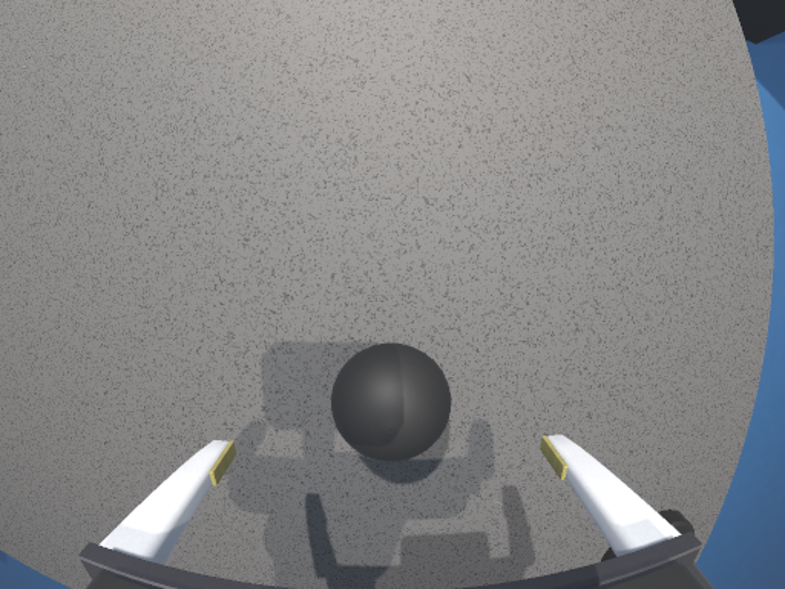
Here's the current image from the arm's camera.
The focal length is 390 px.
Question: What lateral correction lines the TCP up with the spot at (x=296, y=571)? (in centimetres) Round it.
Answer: I'd say 7 centimetres to the left.

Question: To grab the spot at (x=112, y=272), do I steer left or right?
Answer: Should be left.

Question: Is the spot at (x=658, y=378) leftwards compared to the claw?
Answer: no

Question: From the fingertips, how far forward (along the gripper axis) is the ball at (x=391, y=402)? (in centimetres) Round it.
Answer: Approx. 3 centimetres.

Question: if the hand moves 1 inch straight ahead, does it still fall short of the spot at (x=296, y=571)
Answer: yes

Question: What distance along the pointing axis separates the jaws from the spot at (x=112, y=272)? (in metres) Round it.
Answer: The spot at (x=112, y=272) is 0.09 metres ahead.

